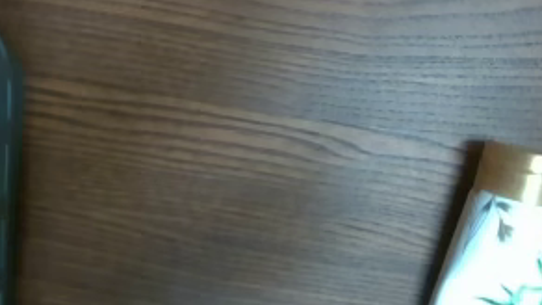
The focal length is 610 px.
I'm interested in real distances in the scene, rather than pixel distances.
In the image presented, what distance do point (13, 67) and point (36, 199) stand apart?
0.239 ft

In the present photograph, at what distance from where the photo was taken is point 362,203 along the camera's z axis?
0.341 m

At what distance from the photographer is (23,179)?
13.60 inches

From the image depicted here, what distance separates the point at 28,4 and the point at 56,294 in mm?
161

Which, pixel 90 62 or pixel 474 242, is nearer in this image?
pixel 474 242

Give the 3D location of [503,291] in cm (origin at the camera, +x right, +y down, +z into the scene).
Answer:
(12.1, 7.2, 30.1)

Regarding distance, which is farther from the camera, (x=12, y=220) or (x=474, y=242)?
(x=12, y=220)

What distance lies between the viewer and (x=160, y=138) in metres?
0.342

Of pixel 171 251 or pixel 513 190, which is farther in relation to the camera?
pixel 171 251

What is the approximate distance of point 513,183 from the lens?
0.984 ft

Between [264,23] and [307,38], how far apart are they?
0.082ft

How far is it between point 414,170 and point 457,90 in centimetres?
5.1

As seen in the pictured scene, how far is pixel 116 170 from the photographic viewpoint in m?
0.344

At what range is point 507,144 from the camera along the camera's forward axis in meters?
0.337

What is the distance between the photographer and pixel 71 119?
0.343 m

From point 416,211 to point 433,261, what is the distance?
31 millimetres

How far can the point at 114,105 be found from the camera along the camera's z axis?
0.342 m

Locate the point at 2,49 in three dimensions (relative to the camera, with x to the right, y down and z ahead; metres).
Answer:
(-0.135, -0.052, 0.318)

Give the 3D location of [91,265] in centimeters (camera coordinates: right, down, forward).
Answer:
(-10.0, 6.3, 34.7)

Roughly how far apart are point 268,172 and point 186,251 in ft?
0.212

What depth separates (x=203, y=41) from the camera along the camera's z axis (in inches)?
13.32
